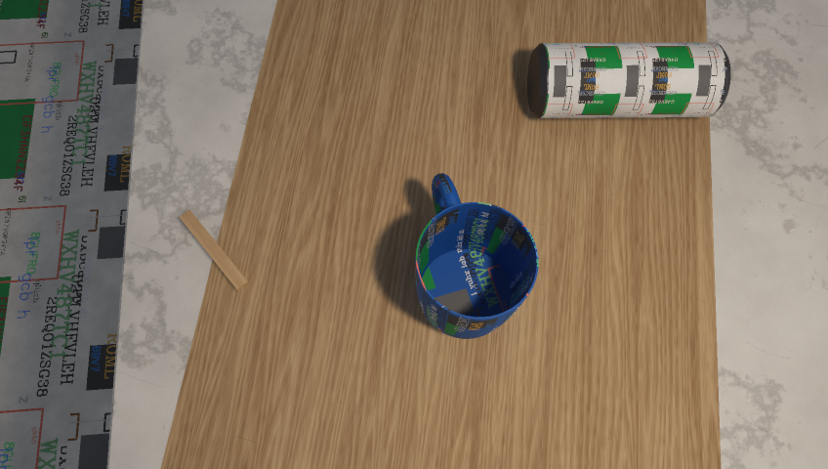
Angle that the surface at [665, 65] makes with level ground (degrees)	11
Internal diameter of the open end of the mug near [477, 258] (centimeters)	6.9
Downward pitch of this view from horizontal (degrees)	69
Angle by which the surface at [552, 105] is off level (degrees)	72
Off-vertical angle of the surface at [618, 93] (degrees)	38
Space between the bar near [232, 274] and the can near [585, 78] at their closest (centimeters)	23.4
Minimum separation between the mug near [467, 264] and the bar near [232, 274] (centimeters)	11.4
